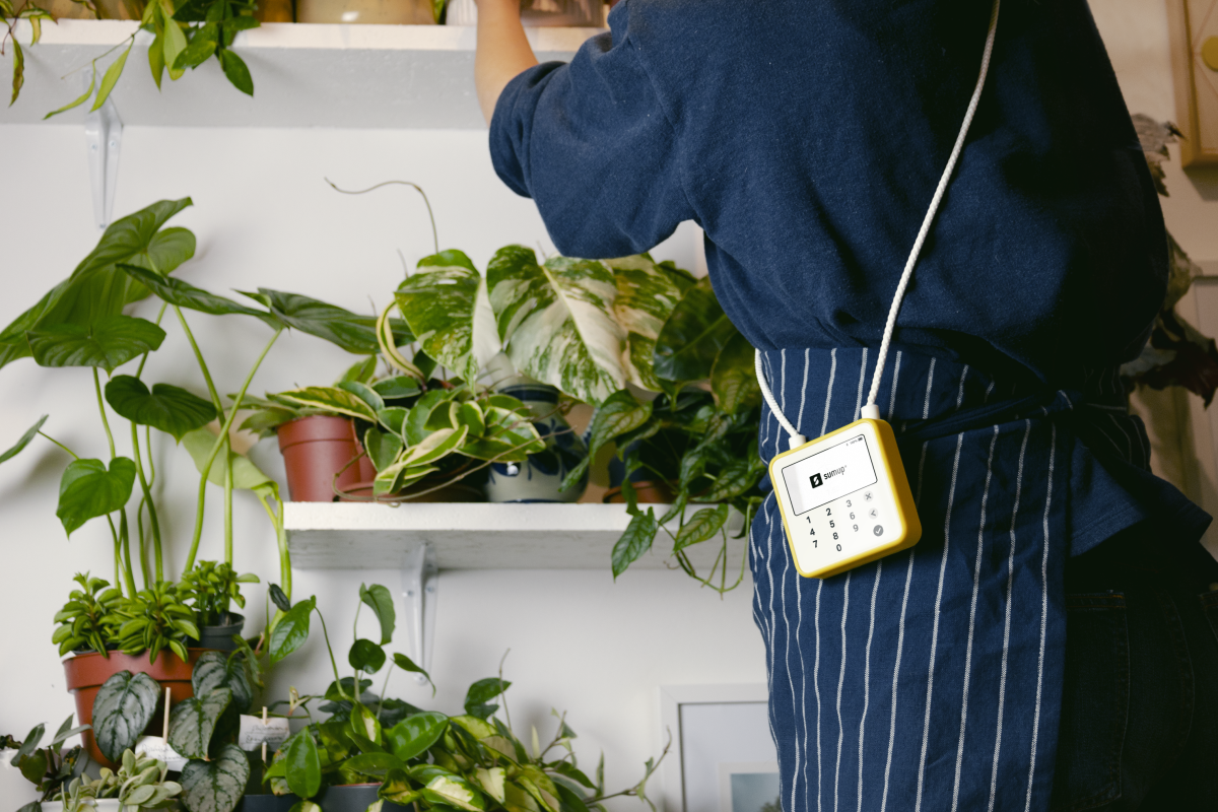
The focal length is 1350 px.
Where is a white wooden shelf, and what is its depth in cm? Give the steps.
Position in the image: (477, 535)
Edge pixels: (287, 531), (744, 542)
Apparent size = sqrt((744 - 287)^2 + (542 - 531)^2) = 457 px
Physical size: about 39.1 cm
Depth = focal length * physical size / apparent size = 1350 * 39.1 / 457 = 115.5 cm
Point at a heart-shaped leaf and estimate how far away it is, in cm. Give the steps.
Position in the image: (329, 322)
Edge pixels: (245, 294), (409, 342)
Apparent size = sqrt((409 - 245)^2 + (342 - 294)^2) = 171 px
Physical size: about 15.4 cm
Depth = focal length * physical size / apparent size = 1350 * 15.4 / 171 = 121.6 cm
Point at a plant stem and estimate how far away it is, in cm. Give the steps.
Position in the image: (220, 445)
Edge pixels: (187, 568), (276, 330)
Apparent size = sqrt((276 - 187)^2 + (568 - 330)^2) = 254 px
Physical size: about 23.0 cm
Depth = focal length * physical size / apparent size = 1350 * 23.0 / 254 = 122.2 cm
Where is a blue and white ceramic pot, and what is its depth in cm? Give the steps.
Position in the image: (544, 462)
Edge pixels: (535, 500), (547, 385)
Apparent size = sqrt((547 - 535)^2 + (500 - 385)^2) = 116 px
Physical size: about 10.0 cm
Depth = focal length * physical size / apparent size = 1350 * 10.0 / 116 = 116.4 cm
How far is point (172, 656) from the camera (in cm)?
111.9
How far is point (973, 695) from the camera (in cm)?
74.9
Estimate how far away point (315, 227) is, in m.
1.371
